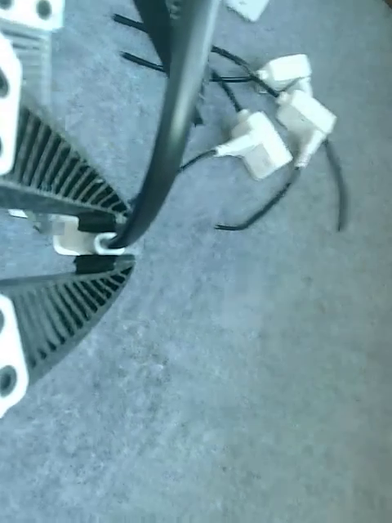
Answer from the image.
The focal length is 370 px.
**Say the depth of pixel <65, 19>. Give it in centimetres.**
26.5 centimetres

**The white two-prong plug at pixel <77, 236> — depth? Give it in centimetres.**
12.5 centimetres

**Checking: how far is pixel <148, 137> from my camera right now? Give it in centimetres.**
27.5 centimetres

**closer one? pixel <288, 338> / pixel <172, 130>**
pixel <172, 130>

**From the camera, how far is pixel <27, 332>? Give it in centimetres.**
8.2 centimetres

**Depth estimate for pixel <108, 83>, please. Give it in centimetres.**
26.9 centimetres

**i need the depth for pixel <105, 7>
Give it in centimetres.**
28.2 centimetres

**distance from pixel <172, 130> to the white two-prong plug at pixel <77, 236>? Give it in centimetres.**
6.5 centimetres

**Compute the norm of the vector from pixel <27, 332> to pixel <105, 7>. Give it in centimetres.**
29.6 centimetres

